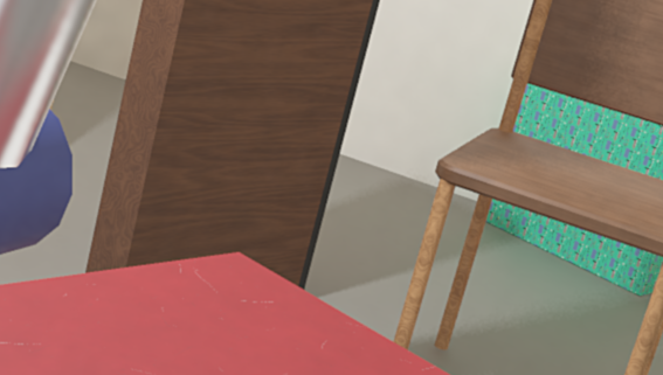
camera-to-pixel 159,255 distance (feet): 6.3
pixel 159,255 to pixel 426,298 straight line (feet): 3.6
which nearer pixel 426,298 or pixel 298,294: pixel 298,294
measured depth of pixel 193,280 (feet): 3.3
real distance pixel 442,205 to pixel 469,243 (feet): 1.4
